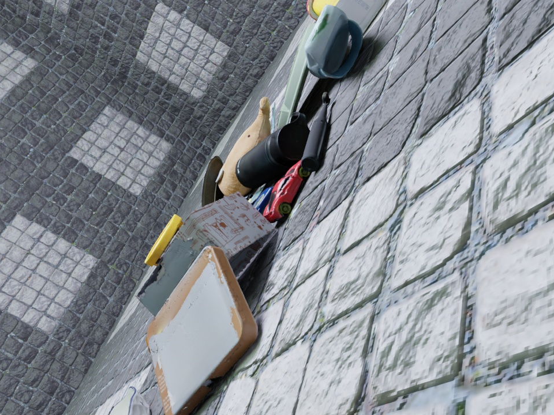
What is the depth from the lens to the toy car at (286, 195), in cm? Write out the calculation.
Edges: (301, 160), (270, 222)
Real span across the line of sight ≈ 9.7 cm
Apparent span = √((301 - 270)² + (222 - 160)²) = 69 px
Focal length ≈ 530 px
Distance from the camera = focal length · real span / apparent span = 530 · 9.7 / 69 = 74.5 cm
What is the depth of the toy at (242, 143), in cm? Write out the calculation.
Edges: (263, 96), (228, 195)
Real span across the line of sight ≈ 21.8 cm
Apparent span = √((263 - 228)² + (195 - 96)²) = 105 px
Distance from the camera = focal length · real span / apparent span = 530 · 21.8 / 105 = 110.0 cm
